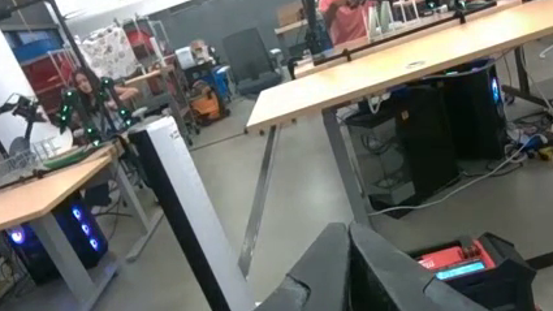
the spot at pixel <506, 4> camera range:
2.12 metres
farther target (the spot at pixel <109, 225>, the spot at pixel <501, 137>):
the spot at pixel <109, 225>
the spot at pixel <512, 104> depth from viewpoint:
2.79 metres
